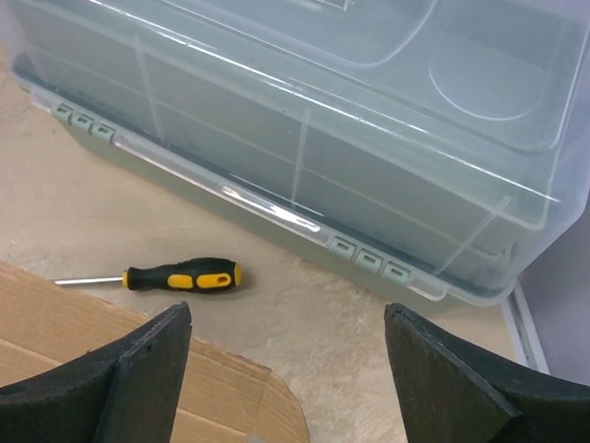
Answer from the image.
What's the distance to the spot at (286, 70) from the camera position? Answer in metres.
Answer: 0.24 m.
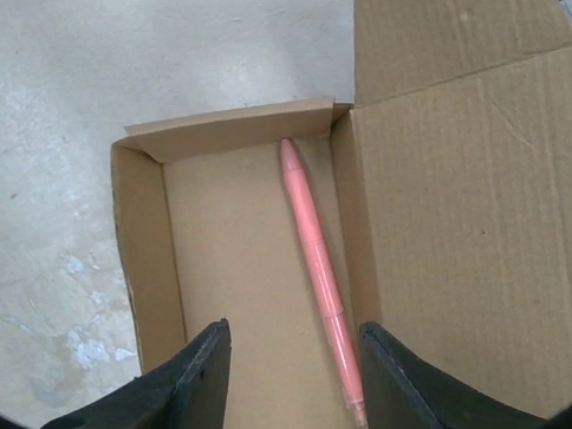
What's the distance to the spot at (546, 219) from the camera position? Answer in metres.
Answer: 0.16 m.
